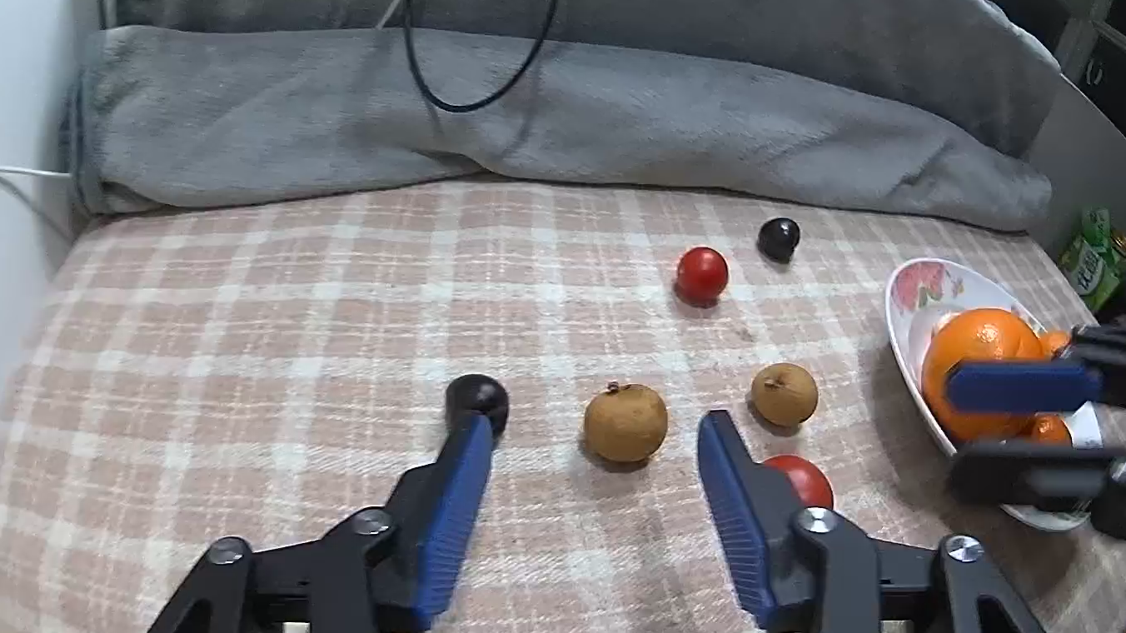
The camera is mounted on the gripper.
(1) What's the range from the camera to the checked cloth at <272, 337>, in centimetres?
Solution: Its depth is about 17.4 centimetres.
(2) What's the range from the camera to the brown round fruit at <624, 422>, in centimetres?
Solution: Its depth is about 15.9 centimetres.
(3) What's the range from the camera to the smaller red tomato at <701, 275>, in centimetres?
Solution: Its depth is about 22.9 centimetres.
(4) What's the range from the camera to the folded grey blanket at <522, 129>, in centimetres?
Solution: Its depth is about 26.3 centimetres.
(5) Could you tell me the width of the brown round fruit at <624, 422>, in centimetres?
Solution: The brown round fruit at <624, 422>: about 2.9 centimetres.
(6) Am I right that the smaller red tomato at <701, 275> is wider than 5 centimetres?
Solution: no
